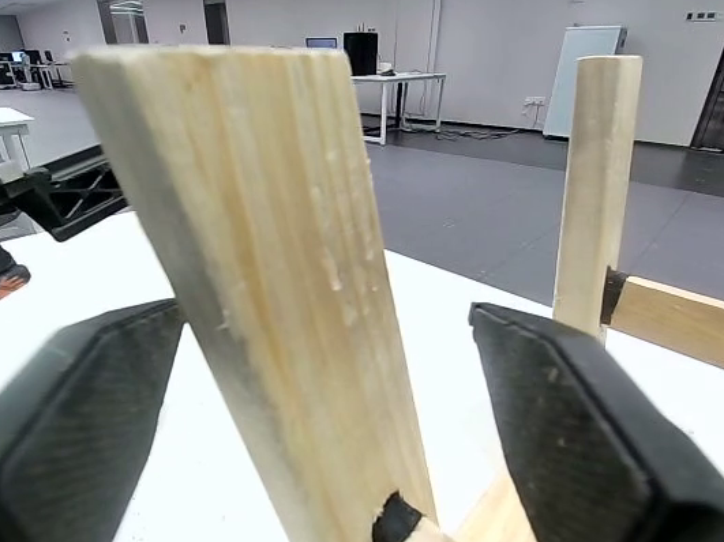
Q1. What's the range from the camera to point x=100, y=537?
A1. 0.059m

Q2. How long would a straight line from point x=642, y=296 to the crossbar at x=689, y=324 be?
A2. 0.025m

Q3. Point x=137, y=459 is how far from point x=188, y=489?
A3. 0.213m

Q4. point x=488, y=352 further than 0.2m from cam
A4. No

Q5. Is the crossbar at x=689, y=324 less than 0.4m from the camera?
A5. Yes

Q6. Determine whether point x=287, y=426 is positioned at a distance of less than 0.1m from the camera.
A6. Yes

